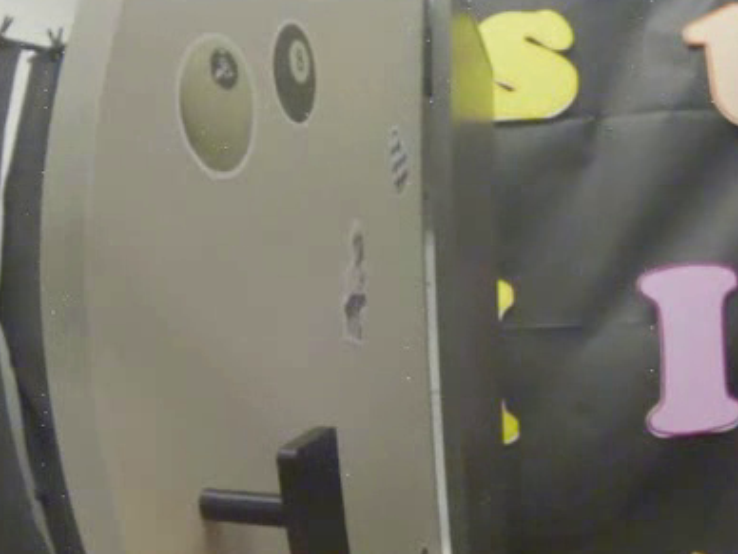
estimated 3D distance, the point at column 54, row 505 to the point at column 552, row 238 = 47.7 inches
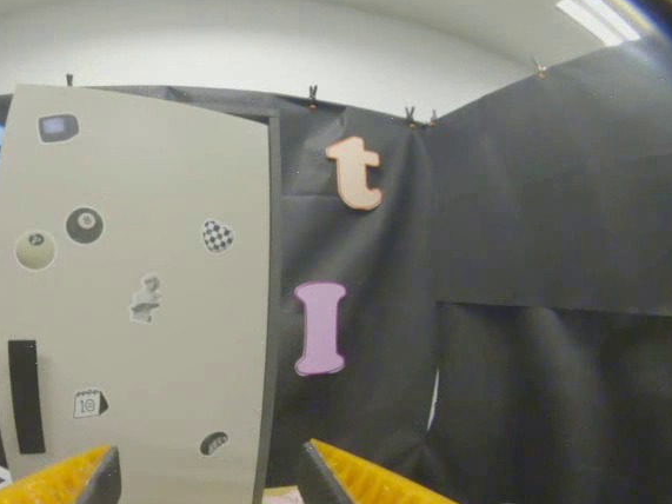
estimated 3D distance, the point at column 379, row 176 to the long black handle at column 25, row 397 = 49.5 inches
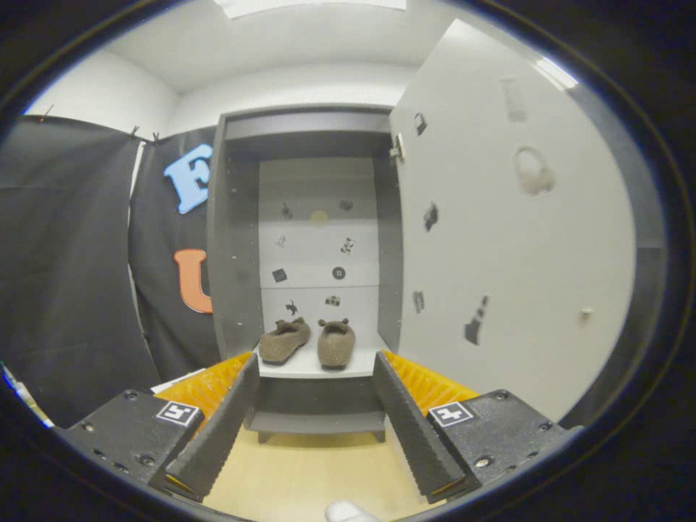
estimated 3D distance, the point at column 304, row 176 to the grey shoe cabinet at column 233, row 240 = 13.8 inches
